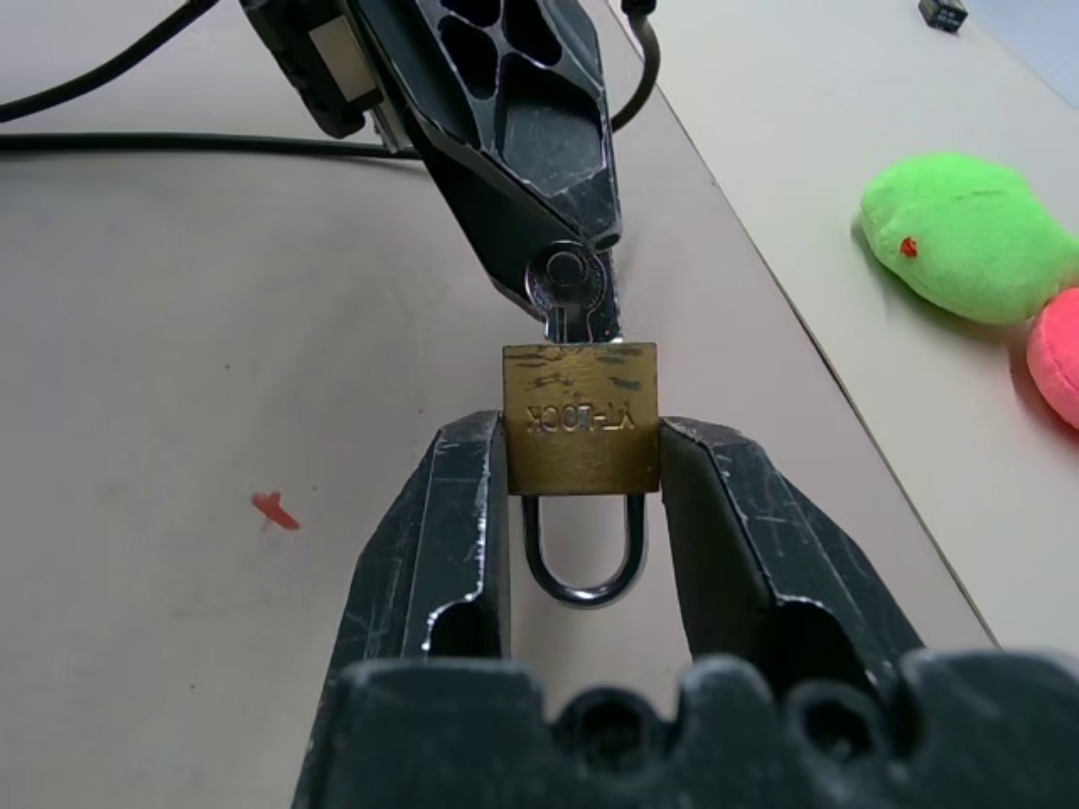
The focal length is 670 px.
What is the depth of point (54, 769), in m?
0.14
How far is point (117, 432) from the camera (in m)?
0.19
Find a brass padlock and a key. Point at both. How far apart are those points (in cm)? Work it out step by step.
Brass padlock: pixel (580, 442), depth ≈ 10.8 cm
Key: pixel (567, 280), depth ≈ 11.5 cm
Difference across the image ≈ 2.8 cm
Depth difference = 11.5 − 10.8 = 0.7 cm
Total distance = √(difference across the image² + depth difference²) = √(2.8² + 0.7²) = 2.9 cm
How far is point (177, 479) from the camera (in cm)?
18.6
